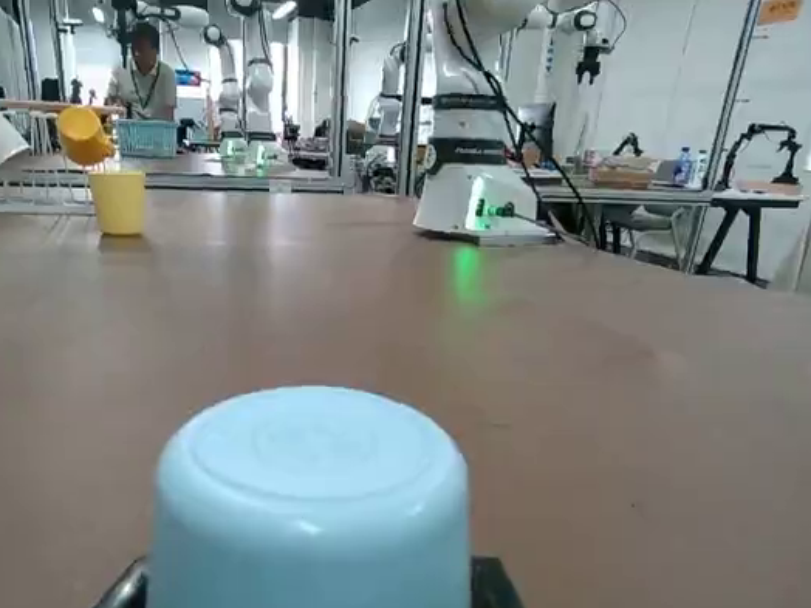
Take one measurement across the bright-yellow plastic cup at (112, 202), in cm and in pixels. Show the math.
Real span ≈ 6.6 cm
Edges: (93, 202), (144, 202)
Span in the image = 144 - 93 = 51 px
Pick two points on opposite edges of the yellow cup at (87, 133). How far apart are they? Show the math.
Real span ≈ 7.2 cm
Edges: (63, 146), (101, 126)
Span in the image = √((101 - 63)² + (146 - 126)²) = 43 px
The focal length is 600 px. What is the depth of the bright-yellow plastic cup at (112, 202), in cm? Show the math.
Distance from the camera = focal length × real span / span in the image = 600 × 6.6 / 51 = 77.6 cm
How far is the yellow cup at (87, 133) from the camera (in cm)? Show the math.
Distance from the camera = focal length × real span / span in the image = 600 × 7.2 / 43 = 100.5 cm
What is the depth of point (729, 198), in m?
2.73
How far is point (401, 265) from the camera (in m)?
0.72
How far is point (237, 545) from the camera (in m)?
0.10
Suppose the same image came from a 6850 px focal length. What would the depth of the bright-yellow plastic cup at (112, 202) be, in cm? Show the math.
Distance from the camera = focal length × real span / span in the image = 6850 × 6.6 / 51 = 886.5 cm
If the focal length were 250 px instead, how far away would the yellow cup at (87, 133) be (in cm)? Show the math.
Distance from the camera = focal length × real span / span in the image = 250 × 7.2 / 43 = 41.9 cm
